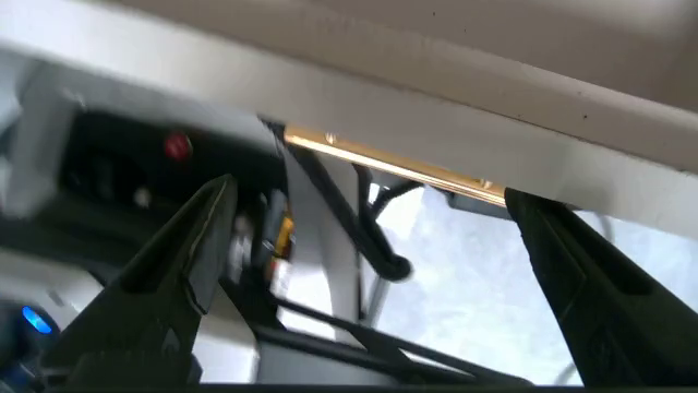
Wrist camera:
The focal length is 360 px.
camera to the spot at pixel (279, 345) distance pls
A: 23.3 cm B: 8.1 cm C: 39.6 cm D: 13.7 cm
Answer: A
What's the distance from my viewpoint to the spot at pixel (62, 292)?
A: 229.1 cm B: 22.2 cm C: 105.3 cm D: 48.4 cm
Answer: B
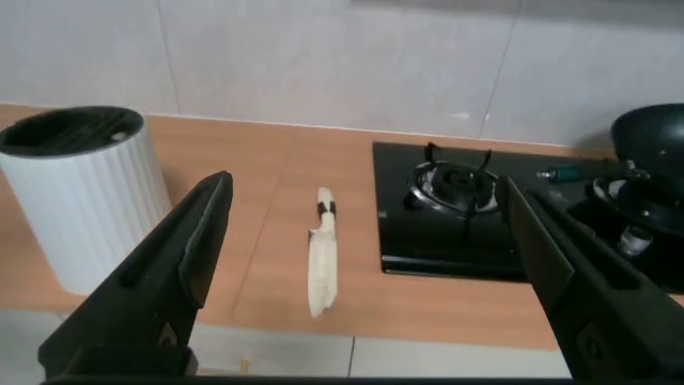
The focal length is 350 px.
camera to the spot at pixel (112, 45) distance pls
A: 708.5 cm B: 169.7 cm C: 83.1 cm D: 346.8 cm
Answer: C
What's the distance from my viewpoint to the spot at pixel (424, 218)?
A: 40.4 cm B: 27.9 cm C: 58.7 cm D: 19.2 cm
Answer: C
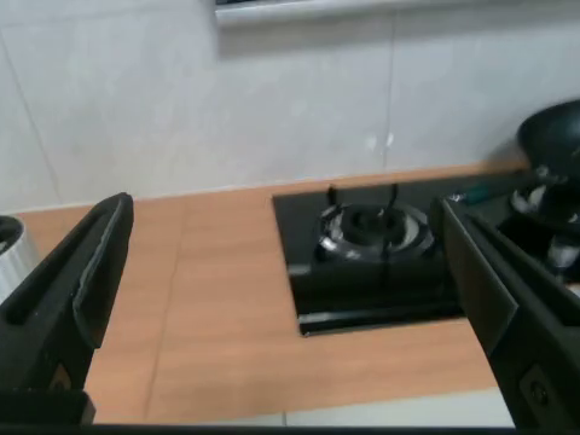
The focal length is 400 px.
camera to the spot at pixel (355, 235) distance pls
A: 68.1 cm B: 146.2 cm
Answer: A
What's the distance from my viewpoint to the spot at pixel (342, 351)?
A: 49.5 cm B: 78.1 cm
Answer: A
